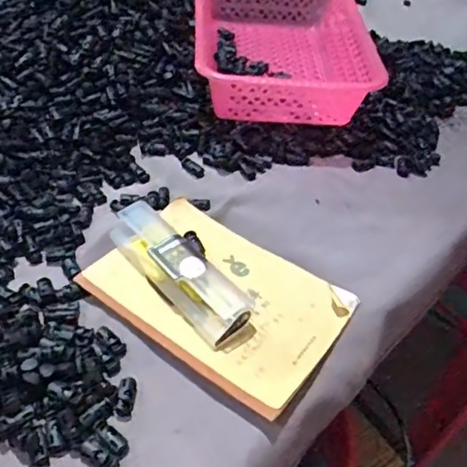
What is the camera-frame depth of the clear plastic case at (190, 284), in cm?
47.8
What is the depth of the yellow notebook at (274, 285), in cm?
48.2
